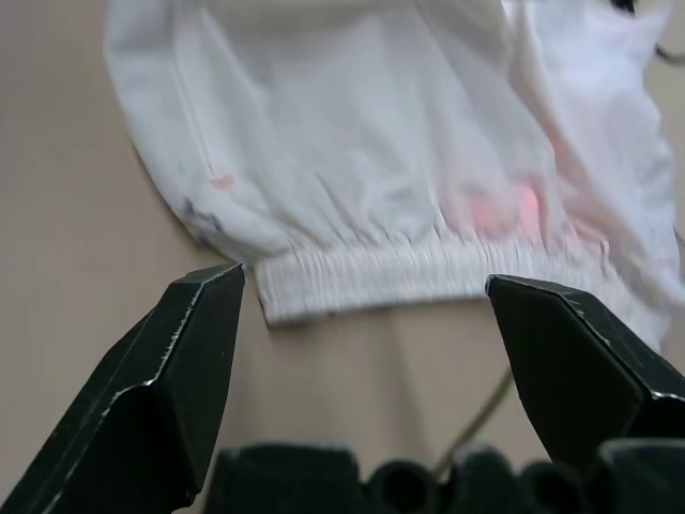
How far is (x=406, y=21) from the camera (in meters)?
0.219

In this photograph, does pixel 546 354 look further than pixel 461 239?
No

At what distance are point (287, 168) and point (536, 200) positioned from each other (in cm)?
13.4

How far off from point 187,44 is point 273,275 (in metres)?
0.105

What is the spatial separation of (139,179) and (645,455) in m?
0.164

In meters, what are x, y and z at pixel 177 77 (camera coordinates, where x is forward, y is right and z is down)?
(0.172, -0.066, -0.073)

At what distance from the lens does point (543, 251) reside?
211mm

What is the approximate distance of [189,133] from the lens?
166mm

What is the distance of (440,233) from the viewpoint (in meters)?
0.196

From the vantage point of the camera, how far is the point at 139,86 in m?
0.169

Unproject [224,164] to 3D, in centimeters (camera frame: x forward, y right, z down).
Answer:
(16.6, -4.4, -3.6)

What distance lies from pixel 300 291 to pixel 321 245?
0.022 metres

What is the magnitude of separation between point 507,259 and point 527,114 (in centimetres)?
8.5

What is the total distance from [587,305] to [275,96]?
0.153 m

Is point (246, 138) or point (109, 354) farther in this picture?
point (246, 138)

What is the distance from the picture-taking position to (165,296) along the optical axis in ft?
0.242

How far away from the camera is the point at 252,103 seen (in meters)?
0.178

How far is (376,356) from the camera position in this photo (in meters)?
0.175

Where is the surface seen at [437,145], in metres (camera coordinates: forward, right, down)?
(0.206, 0.049, -0.054)

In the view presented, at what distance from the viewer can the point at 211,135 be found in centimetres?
16.8
